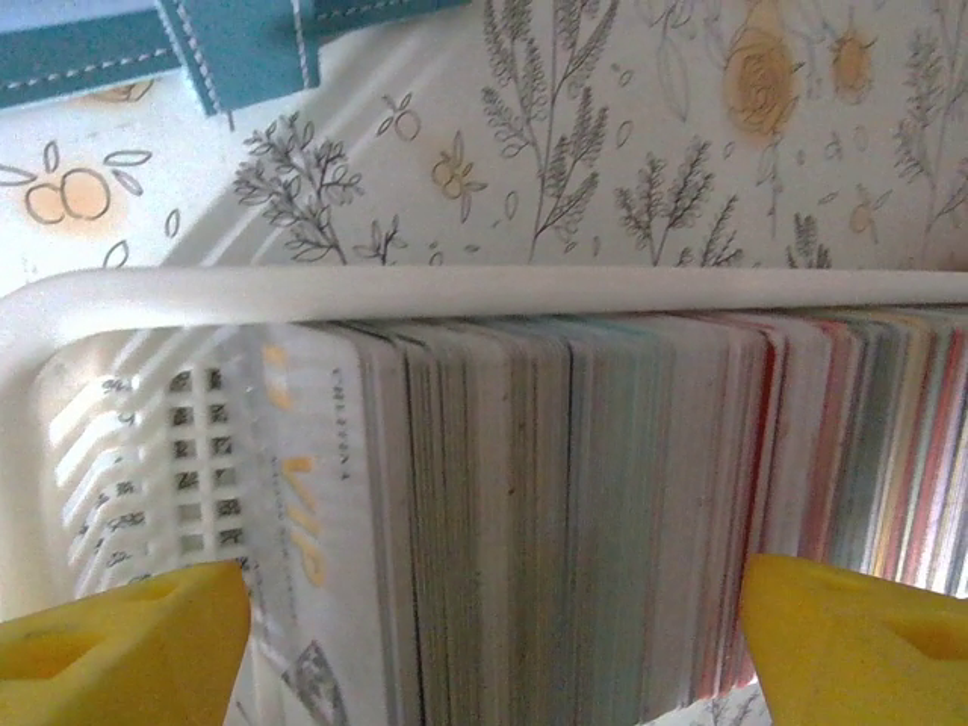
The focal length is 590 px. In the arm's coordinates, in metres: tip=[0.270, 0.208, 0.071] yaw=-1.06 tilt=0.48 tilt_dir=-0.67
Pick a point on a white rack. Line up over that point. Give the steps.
White rack: at (303, 288)
Spot straight below the gripper: (488, 578)
Offset right in the image: about -0.022 m
Offset up in the image: about 0.047 m
Image right, in the arm's axes = (cos(yaw), sin(yaw)) = (cos(-1.06), sin(-1.06)) = (0.489, -0.872)
Image up, in the arm's axes = (-sin(yaw), cos(yaw)) = (0.872, 0.489)
Move = offset right * image right + offset up * image up = -0.022 * (0.489, -0.872) + 0.047 * (0.872, 0.489) = (0.030, 0.042) m
New position = tip + move = (0.270, 0.208) + (0.030, 0.042) = (0.300, 0.250) m
Length of the move = sqrt(0.030^2 + 0.042^2) = 0.052 m
Lined up already (within 0.02 m)? 0.052 >= 0.02, so no
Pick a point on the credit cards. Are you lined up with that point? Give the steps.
Credit cards: at (605, 499)
Spot straight below the gripper: (488, 578)
Offset right in the image: about 0.022 m
Offset up in the image: about 0.008 m
Image right, in the arm's axes = (cos(yaw), sin(yaw)) = (cos(-1.06), sin(-1.06)) = (0.489, -0.872)
Image up, in the arm's axes = (-sin(yaw), cos(yaw)) = (0.872, 0.489)
Move = offset right * image right + offset up * image up = 0.022 * (0.489, -0.872) + 0.008 * (0.872, 0.489) = (0.018, -0.015) m
New position = tip + move = (0.270, 0.208) + (0.018, -0.015) = (0.288, 0.193) m
Length of the move = sqrt(0.018^2 + (-0.015)^2) = 0.023 m
Lined up (within 0.02 m)? 0.023 >= 0.02, so no
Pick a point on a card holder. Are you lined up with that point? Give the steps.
Card holder: at (227, 46)
Spot straight below the gripper: (488, 578)
Offset right in the image: about -0.027 m
Offset up in the image: about 0.087 m
Image right, in the arm's axes = (cos(yaw), sin(yaw)) = (cos(-1.06), sin(-1.06)) = (0.489, -0.872)
Image up, in the arm's axes = (-sin(yaw), cos(yaw)) = (0.872, 0.489)
Move = offset right * image right + offset up * image up = -0.027 * (0.489, -0.872) + 0.087 * (0.872, 0.489) = (0.063, 0.066) m
New position = tip + move = (0.270, 0.208) + (0.063, 0.066) = (0.333, 0.274) m
Length of the move = sqrt(0.063^2 + 0.066^2) = 0.091 m
Lined up (within 0.02 m)? 0.091 >= 0.02, so no
